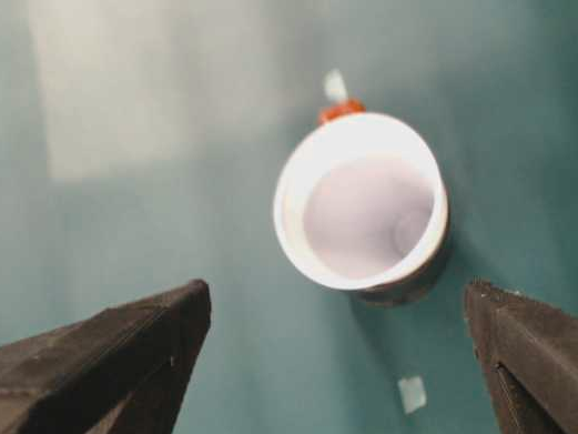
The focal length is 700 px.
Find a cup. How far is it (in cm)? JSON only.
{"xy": [362, 210], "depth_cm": 35.4}
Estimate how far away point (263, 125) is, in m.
0.434
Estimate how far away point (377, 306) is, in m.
0.390
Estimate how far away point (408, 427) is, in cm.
37.4
